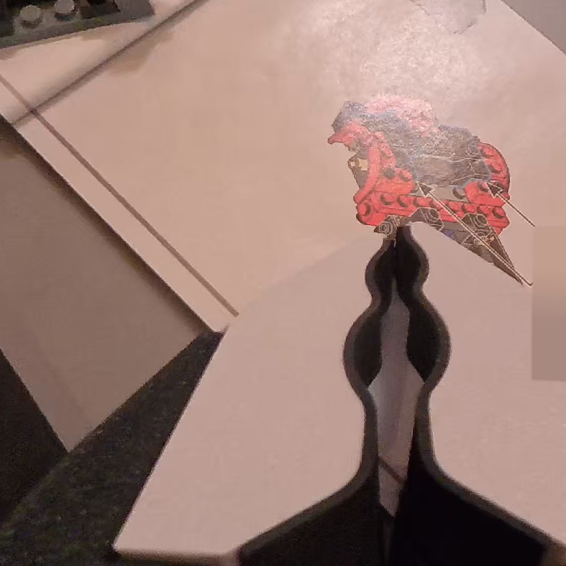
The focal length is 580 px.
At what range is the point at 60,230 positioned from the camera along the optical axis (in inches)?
6.11

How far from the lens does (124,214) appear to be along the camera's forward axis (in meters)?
0.15

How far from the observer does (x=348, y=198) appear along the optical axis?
151mm

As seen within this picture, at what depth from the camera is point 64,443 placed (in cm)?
14.0

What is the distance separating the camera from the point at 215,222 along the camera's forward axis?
15.1cm

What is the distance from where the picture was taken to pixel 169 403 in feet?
0.29

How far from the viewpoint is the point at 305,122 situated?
15.8cm
